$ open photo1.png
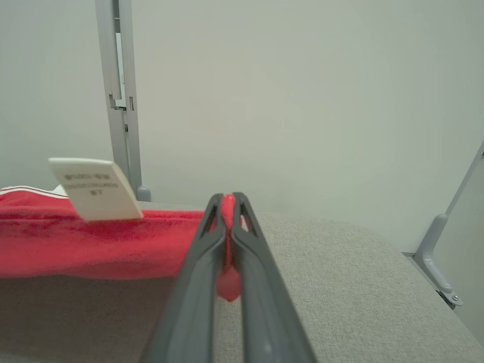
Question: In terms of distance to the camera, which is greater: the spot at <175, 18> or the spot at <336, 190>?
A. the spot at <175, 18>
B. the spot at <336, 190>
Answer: B. the spot at <336, 190>

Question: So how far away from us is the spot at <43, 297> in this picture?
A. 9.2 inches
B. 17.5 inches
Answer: A. 9.2 inches

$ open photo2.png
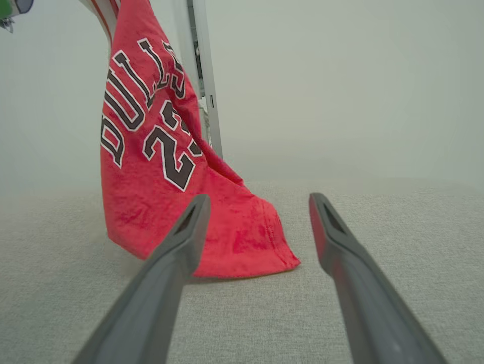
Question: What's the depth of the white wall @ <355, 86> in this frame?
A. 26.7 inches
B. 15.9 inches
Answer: A. 26.7 inches

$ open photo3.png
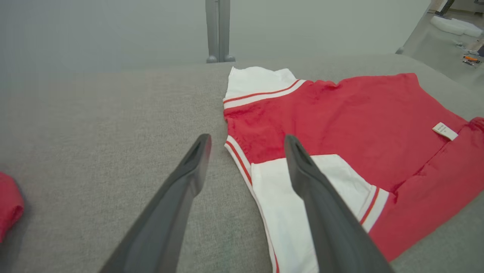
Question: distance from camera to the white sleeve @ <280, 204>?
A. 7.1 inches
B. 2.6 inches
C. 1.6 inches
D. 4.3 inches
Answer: A. 7.1 inches

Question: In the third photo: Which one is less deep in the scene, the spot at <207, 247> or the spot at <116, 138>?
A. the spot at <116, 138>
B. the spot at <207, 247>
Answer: B. the spot at <207, 247>

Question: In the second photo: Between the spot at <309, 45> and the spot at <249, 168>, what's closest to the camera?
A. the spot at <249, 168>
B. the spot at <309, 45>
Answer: B. the spot at <309, 45>

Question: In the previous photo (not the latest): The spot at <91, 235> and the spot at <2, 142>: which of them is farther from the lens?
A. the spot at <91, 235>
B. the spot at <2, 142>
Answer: B. the spot at <2, 142>

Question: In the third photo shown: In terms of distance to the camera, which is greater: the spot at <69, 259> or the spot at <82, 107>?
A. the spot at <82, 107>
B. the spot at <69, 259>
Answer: A. the spot at <82, 107>

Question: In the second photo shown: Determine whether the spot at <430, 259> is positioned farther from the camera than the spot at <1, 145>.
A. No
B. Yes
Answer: A. No

